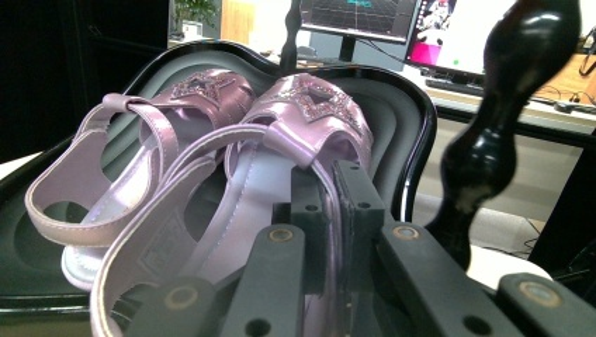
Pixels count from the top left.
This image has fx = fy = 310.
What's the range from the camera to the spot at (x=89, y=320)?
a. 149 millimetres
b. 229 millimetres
a
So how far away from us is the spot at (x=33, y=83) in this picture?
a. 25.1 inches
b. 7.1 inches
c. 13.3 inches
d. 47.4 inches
d
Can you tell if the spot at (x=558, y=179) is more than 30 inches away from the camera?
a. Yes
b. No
a
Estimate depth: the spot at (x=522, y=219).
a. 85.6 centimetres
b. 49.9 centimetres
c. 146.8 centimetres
c
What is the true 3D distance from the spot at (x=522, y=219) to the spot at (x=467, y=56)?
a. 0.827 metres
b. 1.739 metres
a
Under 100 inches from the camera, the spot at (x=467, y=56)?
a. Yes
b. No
a
